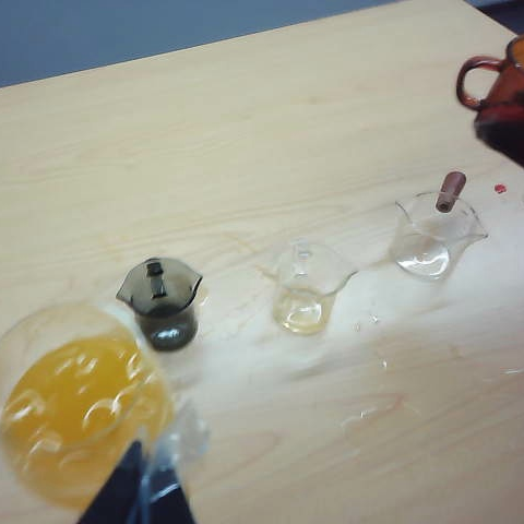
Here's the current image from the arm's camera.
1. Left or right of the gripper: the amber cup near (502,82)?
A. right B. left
A.
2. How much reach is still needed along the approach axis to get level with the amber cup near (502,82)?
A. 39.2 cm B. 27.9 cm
B.
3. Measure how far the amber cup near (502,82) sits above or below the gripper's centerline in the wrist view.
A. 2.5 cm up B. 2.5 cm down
A.
